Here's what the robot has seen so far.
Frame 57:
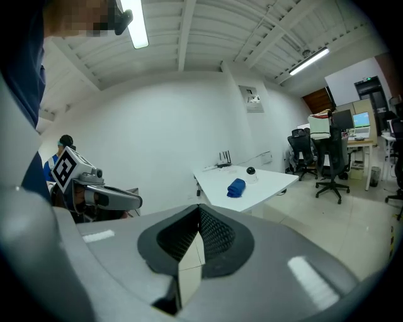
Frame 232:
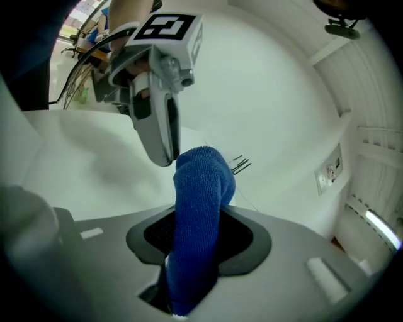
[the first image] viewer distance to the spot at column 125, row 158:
50.2 inches.
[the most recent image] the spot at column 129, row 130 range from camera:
9.3 inches.
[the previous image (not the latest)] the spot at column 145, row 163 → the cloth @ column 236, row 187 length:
52.7 inches.
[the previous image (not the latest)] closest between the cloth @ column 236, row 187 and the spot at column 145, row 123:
The cloth @ column 236, row 187.
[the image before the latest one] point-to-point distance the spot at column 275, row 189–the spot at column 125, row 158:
71.1 inches.
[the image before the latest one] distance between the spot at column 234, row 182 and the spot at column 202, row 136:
43.1 inches.
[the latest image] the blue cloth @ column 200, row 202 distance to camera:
3.2 inches.
